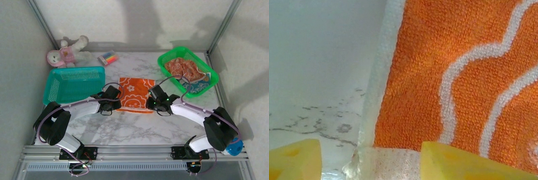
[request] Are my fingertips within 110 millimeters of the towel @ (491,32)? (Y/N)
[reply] Y
